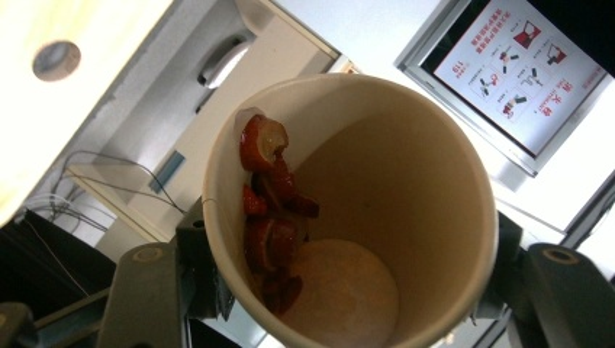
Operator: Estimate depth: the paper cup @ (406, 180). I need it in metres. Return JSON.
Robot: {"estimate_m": 0.11}
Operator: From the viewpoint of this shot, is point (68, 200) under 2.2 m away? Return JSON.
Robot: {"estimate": true}
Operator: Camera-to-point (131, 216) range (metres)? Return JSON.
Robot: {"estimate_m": 1.43}
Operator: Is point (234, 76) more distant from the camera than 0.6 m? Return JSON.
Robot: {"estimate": true}
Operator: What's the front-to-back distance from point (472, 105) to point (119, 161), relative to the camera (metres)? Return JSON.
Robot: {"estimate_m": 0.29}
